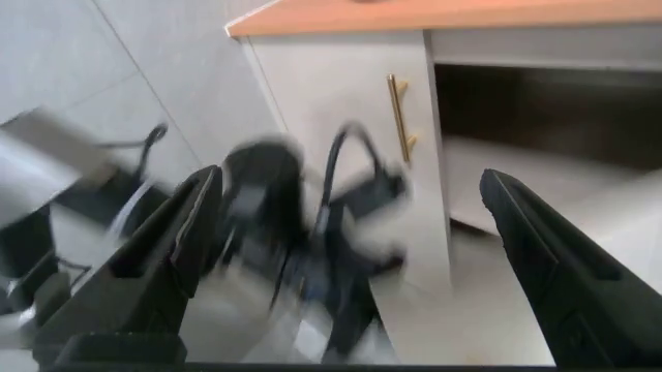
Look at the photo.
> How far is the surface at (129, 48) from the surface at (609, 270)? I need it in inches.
About 26.4 in.
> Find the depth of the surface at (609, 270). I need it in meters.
Its depth is about 0.075 m.
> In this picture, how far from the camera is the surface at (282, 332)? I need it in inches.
Roughly 40.6 in.
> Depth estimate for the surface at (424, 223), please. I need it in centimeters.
Somewhere near 66.8 cm.
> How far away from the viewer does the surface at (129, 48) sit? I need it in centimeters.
It's 55.5 cm away.
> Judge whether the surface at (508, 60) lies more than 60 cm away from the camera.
No
